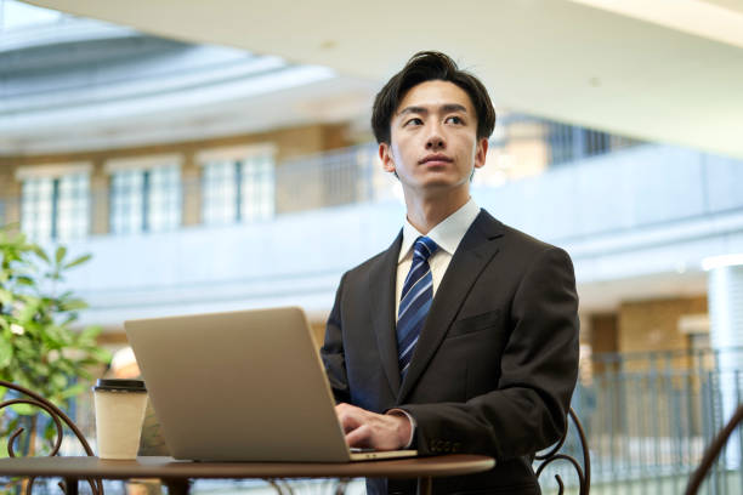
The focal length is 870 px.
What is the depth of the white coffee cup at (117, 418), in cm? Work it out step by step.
Opposite edges: (120, 378), (120, 459)
Actual span: about 15.3 cm
Apparent span = 459 - 378 = 81 px
Distance = focal length * actual span / apparent span = 870 * 15.3 / 81 = 164.3 cm
